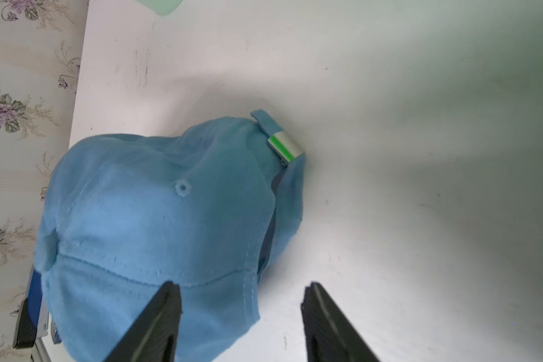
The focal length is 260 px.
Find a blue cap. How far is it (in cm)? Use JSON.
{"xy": [184, 209], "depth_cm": 11.8}
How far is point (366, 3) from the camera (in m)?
0.154
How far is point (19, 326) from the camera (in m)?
0.392
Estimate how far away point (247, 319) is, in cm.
12.8
